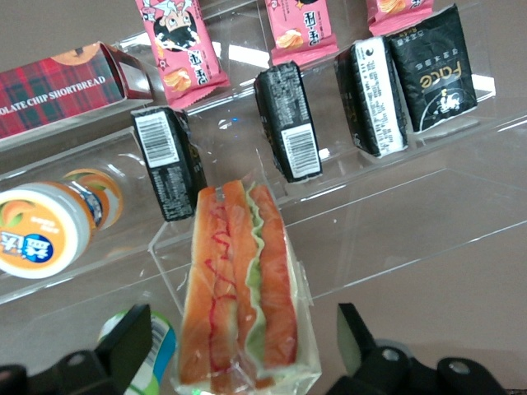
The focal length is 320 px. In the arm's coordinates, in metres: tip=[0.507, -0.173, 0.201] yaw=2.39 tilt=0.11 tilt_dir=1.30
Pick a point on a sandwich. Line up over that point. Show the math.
Sandwich: at (243, 288)
Spot straight below the gripper: (247, 306)
Gap right in the picture ≈ -0.002 m
Gap up in the picture ≈ 0.018 m
Picture right, in the arm's axes = (cos(yaw), sin(yaw)) = (cos(2.39), sin(2.39)) = (-0.731, 0.683)
Picture up, in the arm's axes = (-sin(yaw), cos(yaw)) = (-0.683, -0.731)
Move = gap right × picture right + gap up × picture up = -0.002 × (-0.731, 0.683) + 0.018 × (-0.683, -0.731) = (-0.011, -0.015) m
Target = tip + move = (0.507, -0.173) + (-0.011, -0.015) = (0.496, -0.188) m
Length of the move = √((-0.011)² + (-0.015)²) = 0.019 m
Lined up already (within 0.02 m)? 0.019 < 0.02, so yes
